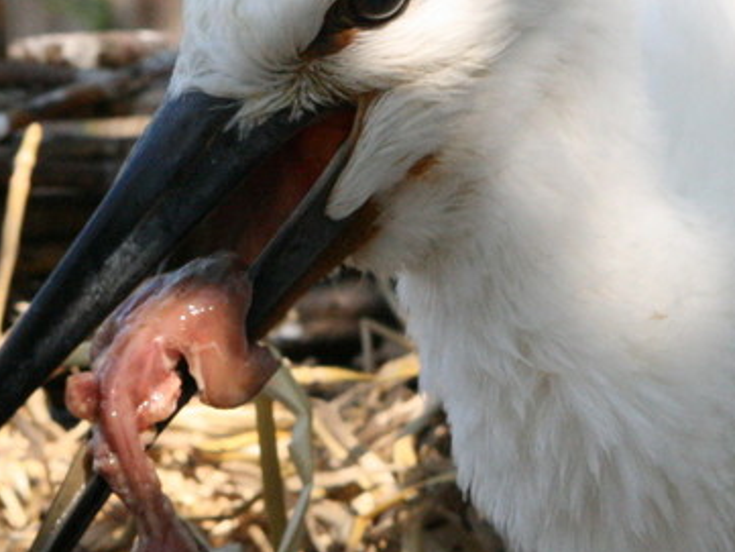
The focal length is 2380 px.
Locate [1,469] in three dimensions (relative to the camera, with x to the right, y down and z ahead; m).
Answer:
(-0.51, 0.27, 3.35)

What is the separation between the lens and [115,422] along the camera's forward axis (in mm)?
2190

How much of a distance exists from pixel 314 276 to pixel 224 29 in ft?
0.84

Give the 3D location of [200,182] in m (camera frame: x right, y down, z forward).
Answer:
(-0.15, -0.09, 2.23)

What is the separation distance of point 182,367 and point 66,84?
1391 millimetres

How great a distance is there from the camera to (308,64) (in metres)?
2.20

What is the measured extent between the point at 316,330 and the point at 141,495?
1445mm

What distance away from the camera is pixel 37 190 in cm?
351

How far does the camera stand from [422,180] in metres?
2.29

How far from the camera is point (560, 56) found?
2.31 meters

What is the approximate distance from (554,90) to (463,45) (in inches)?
5.1

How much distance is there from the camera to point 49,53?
12.2 feet

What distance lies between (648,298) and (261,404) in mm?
722

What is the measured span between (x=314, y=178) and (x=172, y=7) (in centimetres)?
243

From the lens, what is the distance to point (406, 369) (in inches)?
137

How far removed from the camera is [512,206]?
2.31 meters

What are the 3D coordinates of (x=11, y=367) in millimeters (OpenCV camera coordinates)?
(-340, 88, 2314)

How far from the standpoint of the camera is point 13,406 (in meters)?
2.33
